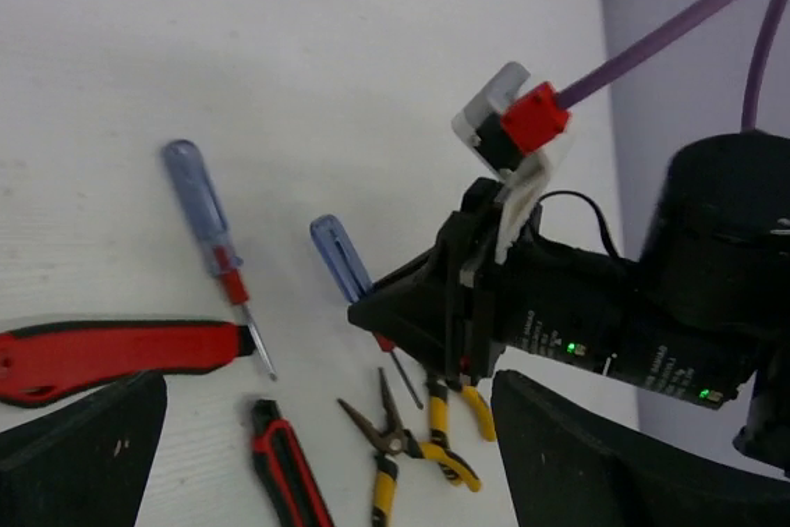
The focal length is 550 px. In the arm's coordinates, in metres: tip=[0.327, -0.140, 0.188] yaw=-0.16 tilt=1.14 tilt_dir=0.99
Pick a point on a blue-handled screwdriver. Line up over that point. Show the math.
Blue-handled screwdriver: pixel (184, 161)
Going straight down, the gripper lands at: (101, 377)
Offset right in the image ~ 0.036 m
Offset up in the image ~ 0.124 m
Image right, in the arm's axes = (cos(yaw), sin(yaw)) = (cos(-0.16), sin(-0.16)) = (0.987, -0.159)
Image up, in the arm's axes = (-sin(yaw), cos(yaw)) = (0.159, 0.987)
Move = offset right * image right + offset up * image up = 0.036 * (0.987, -0.159) + 0.124 * (0.159, 0.987) = (0.055, 0.117) m
Target = tip + move = (0.327, -0.140) + (0.055, 0.117) = (0.382, -0.023) m
Distance to move = sqrt(0.055**2 + 0.117**2) = 0.129 m
Lined up before the move (within 0.02 m)? 0.129 >= 0.02, so no
